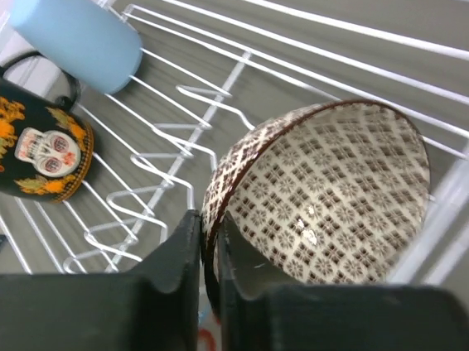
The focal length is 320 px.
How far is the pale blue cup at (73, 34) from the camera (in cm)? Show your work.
Real span ~ 6.8 cm
Edges: (55, 64), (94, 3)
Apparent span = sqrt((94 - 55)**2 + (64 - 3)**2) = 72 px
Distance = focal length * real span / apparent span = 320 * 6.8 / 72 = 30.2 cm
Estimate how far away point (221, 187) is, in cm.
12.7
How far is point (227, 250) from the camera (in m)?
0.098
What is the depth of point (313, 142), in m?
0.161
